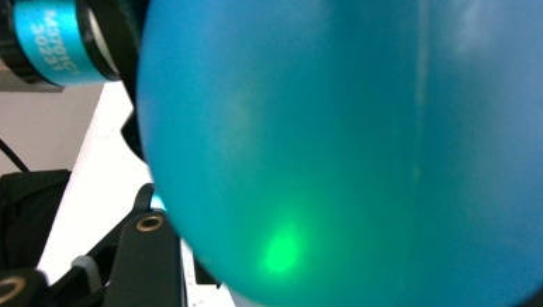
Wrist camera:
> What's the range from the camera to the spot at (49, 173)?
0.400 m
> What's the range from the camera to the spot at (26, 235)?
0.349 m
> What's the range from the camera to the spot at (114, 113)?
0.309 m
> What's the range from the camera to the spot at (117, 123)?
0.302 m
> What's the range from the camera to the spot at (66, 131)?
1.041 m
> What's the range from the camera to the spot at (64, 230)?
0.241 m
